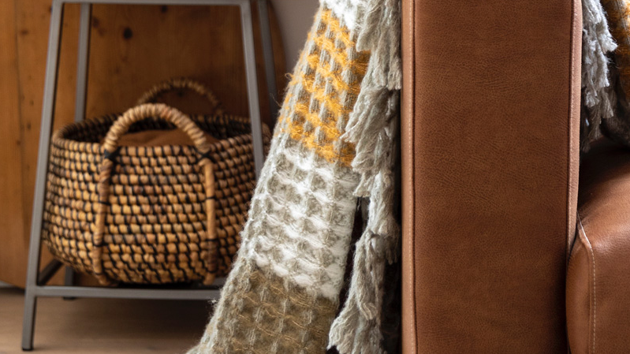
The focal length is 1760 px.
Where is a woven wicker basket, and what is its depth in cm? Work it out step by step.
Pixel: (150, 194)
Opposite edges: (44, 226), (266, 141)
Span in the image = sqrt((266 - 44)**2 + (226 - 141)**2) = 238 px
Real span ~ 29.6 cm
Distance = focal length * real span / span in the image = 1760 * 29.6 / 238 = 218.9 cm
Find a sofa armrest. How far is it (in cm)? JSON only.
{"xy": [490, 263], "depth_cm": 159.9}
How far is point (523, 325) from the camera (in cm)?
160.4
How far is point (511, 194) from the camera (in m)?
1.592
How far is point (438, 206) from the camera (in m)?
1.590
